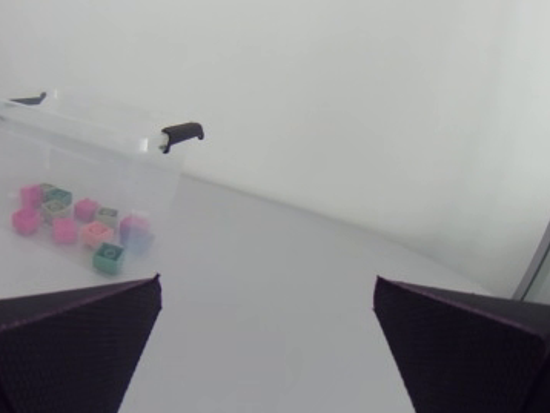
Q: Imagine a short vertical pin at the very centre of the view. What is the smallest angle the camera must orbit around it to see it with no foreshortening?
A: ~19°.
